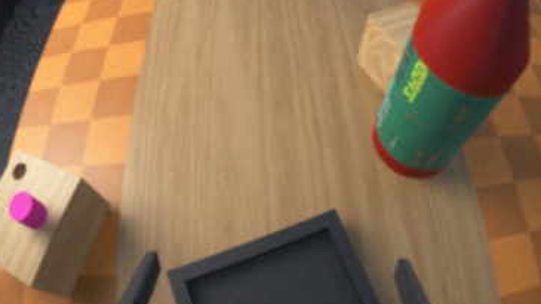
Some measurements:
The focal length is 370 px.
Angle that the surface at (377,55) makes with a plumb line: 0°
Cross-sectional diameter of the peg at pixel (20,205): 0.7 inches
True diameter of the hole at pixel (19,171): 0.5 inches
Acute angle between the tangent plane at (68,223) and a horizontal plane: 89°
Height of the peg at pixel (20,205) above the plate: 0.7 inches
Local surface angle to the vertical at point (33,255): 89°
